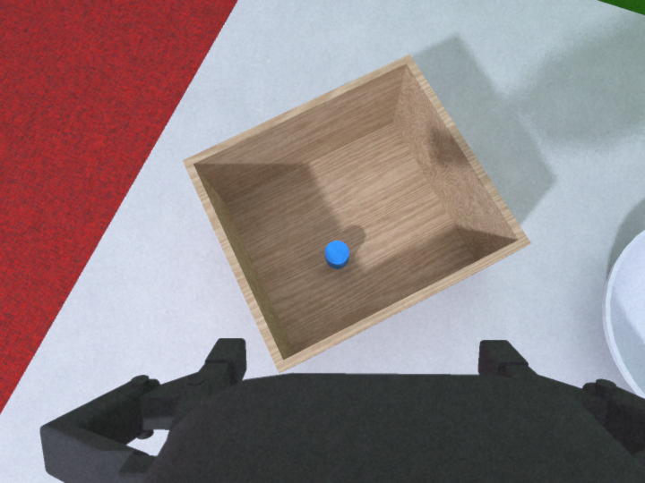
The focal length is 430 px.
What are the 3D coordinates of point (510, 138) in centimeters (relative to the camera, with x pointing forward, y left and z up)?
(37.4, -16.2, 8.9)

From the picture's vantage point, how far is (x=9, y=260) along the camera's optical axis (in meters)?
1.35

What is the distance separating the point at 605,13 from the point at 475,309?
0.30 m

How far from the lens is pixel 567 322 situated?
336 millimetres

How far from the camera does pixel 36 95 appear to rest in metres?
1.49

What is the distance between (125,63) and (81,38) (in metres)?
0.20

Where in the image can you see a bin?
(359, 193)

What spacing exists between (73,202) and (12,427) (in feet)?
4.00

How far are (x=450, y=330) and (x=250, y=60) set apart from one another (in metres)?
0.30

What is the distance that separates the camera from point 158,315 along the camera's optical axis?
0.35 meters

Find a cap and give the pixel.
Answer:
(337, 254)

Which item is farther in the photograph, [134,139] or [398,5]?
[134,139]

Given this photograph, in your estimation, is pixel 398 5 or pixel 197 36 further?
pixel 197 36

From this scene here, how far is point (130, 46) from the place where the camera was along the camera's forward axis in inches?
59.67

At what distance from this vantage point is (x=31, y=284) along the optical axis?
132.9 centimetres

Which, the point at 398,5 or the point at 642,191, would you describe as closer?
the point at 642,191

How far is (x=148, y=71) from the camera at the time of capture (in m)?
1.49

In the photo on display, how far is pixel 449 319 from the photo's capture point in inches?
13.39

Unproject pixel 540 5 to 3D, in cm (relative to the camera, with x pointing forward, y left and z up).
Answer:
(40.3, -20.3, 22.0)
